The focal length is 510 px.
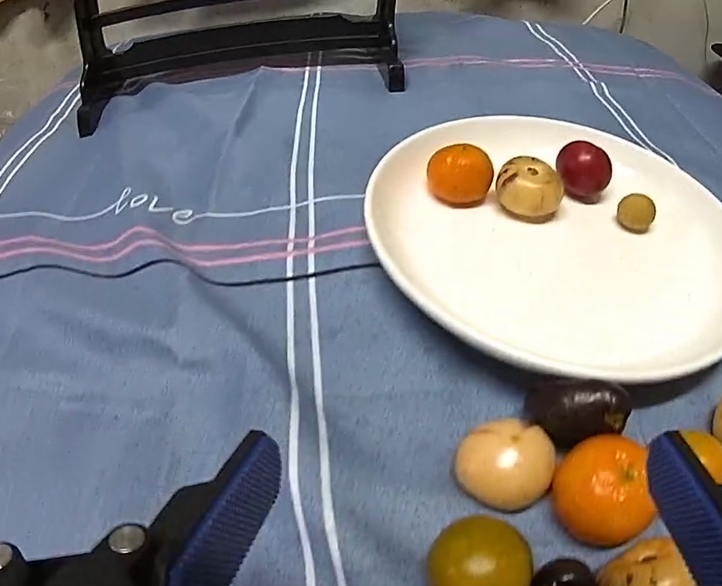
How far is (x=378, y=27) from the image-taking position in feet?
1.702

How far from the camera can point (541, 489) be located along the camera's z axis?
18.5 cm

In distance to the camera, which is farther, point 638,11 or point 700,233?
point 638,11

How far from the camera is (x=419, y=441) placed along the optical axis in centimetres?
22.3

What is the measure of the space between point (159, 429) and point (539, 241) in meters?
0.248

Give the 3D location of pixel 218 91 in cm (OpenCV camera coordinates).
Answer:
(-15.7, -20.7, 49.5)

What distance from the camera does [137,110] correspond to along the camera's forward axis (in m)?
0.480

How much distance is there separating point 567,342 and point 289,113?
12.91 inches

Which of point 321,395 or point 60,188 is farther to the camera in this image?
point 60,188

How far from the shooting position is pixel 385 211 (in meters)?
0.307

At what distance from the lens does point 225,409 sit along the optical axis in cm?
23.2

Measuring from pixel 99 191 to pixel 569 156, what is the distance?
14.33 inches

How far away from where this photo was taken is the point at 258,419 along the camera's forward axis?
226 mm

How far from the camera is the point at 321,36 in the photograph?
52.0 centimetres

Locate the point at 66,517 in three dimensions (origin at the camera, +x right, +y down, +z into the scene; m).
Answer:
(-0.141, 0.100, 0.192)

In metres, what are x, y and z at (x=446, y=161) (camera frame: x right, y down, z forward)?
(0.054, -0.086, 0.322)

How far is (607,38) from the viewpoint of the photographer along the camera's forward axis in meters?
0.620

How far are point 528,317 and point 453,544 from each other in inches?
5.67

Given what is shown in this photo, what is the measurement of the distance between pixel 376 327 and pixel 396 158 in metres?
0.125

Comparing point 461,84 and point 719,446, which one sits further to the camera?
point 461,84

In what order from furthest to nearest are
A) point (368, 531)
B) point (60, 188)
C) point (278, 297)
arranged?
point (60, 188) → point (278, 297) → point (368, 531)

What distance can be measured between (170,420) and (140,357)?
1.71 inches

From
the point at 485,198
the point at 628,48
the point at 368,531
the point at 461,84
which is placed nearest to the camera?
the point at 368,531
